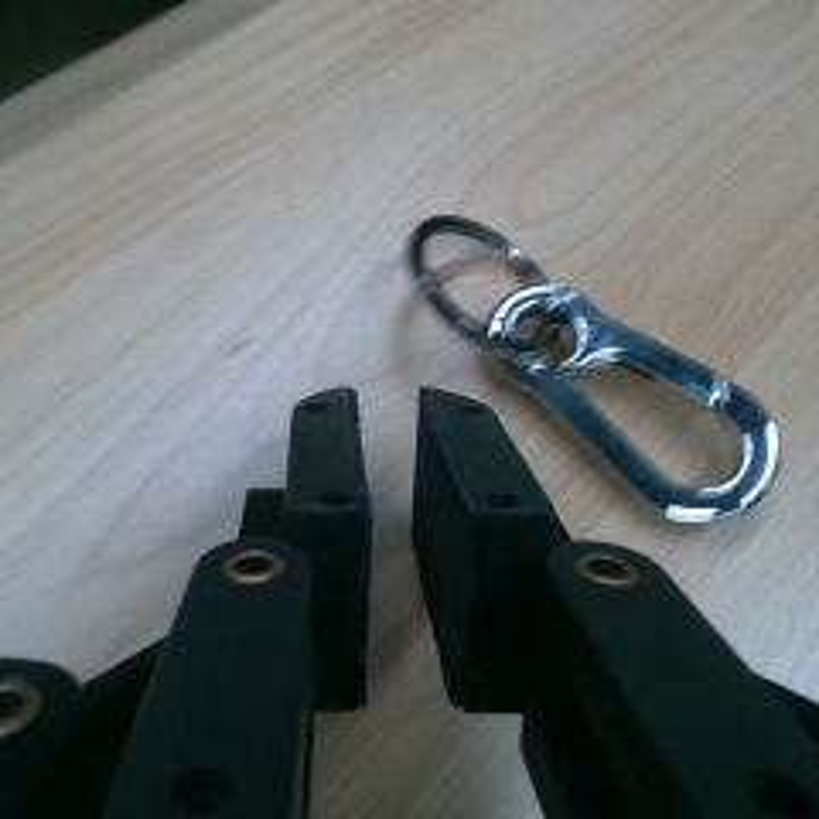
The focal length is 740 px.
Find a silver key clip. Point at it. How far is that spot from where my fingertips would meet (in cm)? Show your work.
Where the fingertips would meet: pixel (381, 452), depth ≈ 11.2 cm
Silver key clip: pixel (602, 346), depth ≈ 11.5 cm
Forward = object depth − fingertip depth = 11.5 − 11.2 = 0.3 cm
Right of the fingertips ≈ 3.5 cm
Down from the fingertips ≈ -1.6 cm
Distance = √(forward² + right² + down²) = √(0.3² + 3.5² + (-1.6)²) = 3.9 cm
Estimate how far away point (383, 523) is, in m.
0.108
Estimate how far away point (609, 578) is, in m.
0.067
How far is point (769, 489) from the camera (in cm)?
11.4
